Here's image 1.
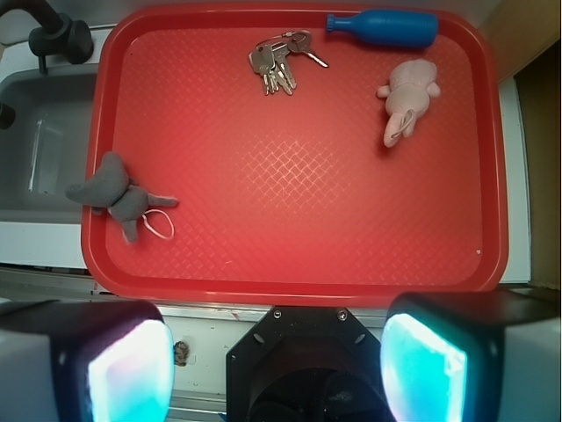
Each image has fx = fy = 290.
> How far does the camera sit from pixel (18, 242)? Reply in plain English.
Maybe 11.7 inches.
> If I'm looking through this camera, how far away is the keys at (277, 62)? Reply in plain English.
Roughly 11.6 inches from the viewpoint.
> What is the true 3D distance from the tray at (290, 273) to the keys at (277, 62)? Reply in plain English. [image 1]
I get 8.4 inches.
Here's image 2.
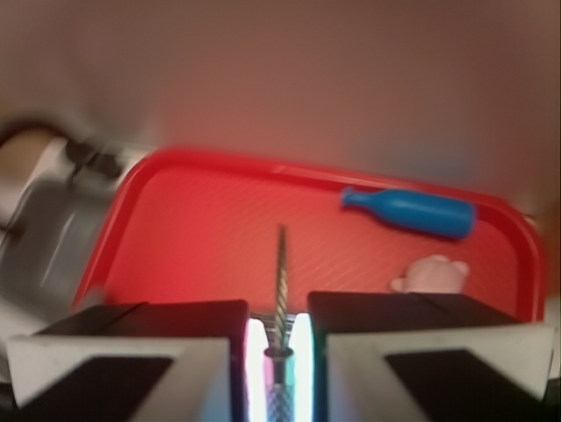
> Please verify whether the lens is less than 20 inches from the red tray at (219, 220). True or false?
True.
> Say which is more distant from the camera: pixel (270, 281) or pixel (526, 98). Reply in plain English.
It would be pixel (270, 281).
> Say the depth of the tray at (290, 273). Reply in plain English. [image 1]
That's 11.0 inches.
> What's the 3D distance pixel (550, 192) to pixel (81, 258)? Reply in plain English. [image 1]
Looks like 18.9 inches.
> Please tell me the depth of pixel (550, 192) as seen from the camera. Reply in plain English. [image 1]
About 10.3 inches from the camera.
